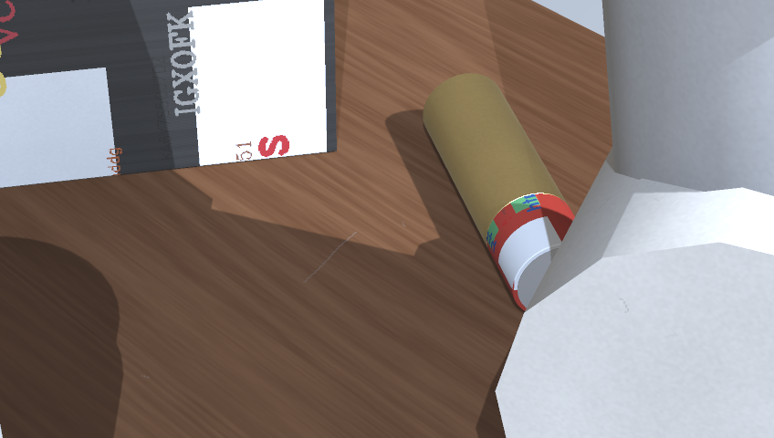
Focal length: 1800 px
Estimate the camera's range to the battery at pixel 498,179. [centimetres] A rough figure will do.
42 cm or so.
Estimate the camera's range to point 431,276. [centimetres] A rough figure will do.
42 cm or so.
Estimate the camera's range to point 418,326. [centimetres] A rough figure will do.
41 cm or so.
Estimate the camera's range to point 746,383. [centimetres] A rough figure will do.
22 cm or so.
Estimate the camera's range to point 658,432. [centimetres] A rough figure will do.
23 cm or so.
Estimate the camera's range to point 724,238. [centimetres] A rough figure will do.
21 cm or so.
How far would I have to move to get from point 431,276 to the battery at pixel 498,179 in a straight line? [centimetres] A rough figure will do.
Straight line: 3 cm.
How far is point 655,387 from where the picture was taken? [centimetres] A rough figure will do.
It's 23 cm away.
